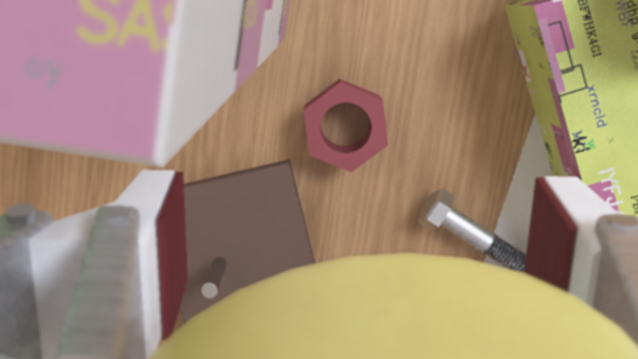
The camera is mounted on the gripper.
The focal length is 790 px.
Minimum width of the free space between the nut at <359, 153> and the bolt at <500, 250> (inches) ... 1.2
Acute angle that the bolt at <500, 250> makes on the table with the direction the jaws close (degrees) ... 32
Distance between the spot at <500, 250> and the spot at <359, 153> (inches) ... 2.9
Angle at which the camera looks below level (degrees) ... 77
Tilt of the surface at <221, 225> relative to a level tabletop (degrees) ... 0
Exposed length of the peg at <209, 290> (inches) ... 1.2
